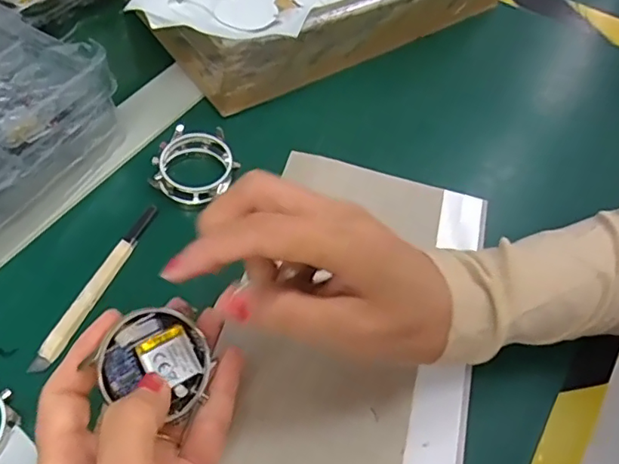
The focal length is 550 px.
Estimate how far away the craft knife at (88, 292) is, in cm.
30.4
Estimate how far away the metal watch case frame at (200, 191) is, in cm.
34.5
